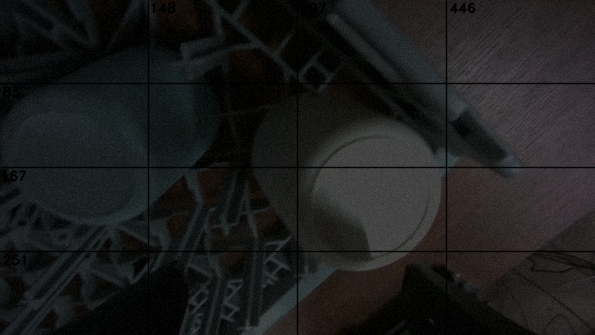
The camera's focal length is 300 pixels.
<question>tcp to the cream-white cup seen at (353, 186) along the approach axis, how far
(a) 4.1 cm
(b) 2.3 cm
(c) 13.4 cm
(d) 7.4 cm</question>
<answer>(b) 2.3 cm</answer>
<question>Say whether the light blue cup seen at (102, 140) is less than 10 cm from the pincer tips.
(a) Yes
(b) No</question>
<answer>(a) Yes</answer>
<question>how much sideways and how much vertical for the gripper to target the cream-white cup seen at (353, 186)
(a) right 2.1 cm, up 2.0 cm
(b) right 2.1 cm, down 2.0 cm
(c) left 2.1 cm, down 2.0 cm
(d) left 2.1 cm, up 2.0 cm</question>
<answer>(a) right 2.1 cm, up 2.0 cm</answer>
